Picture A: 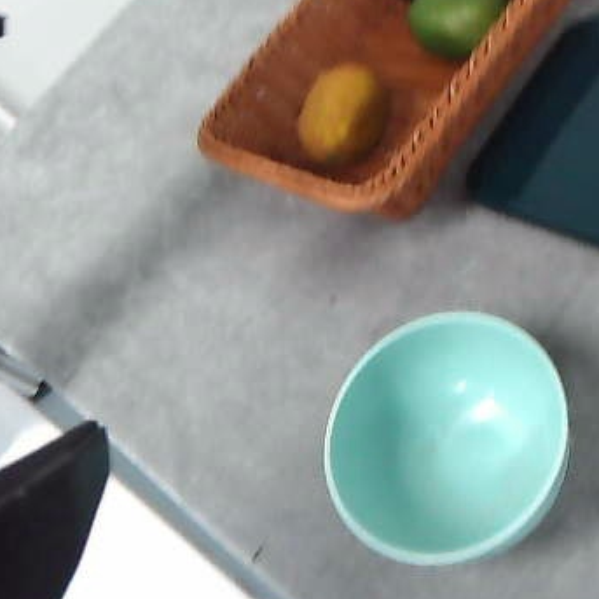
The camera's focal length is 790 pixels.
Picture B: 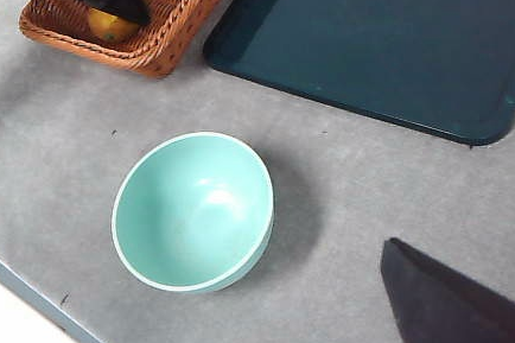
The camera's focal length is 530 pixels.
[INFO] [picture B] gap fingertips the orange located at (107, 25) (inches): 17.3
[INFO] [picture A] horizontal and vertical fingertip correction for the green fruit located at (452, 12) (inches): 1.5 right and 1.3 up
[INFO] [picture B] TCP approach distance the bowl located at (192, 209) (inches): 10.9
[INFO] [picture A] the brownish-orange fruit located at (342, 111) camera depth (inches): 20.4
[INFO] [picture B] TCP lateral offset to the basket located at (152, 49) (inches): 1.1 left
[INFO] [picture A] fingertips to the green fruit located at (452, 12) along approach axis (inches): 17.2
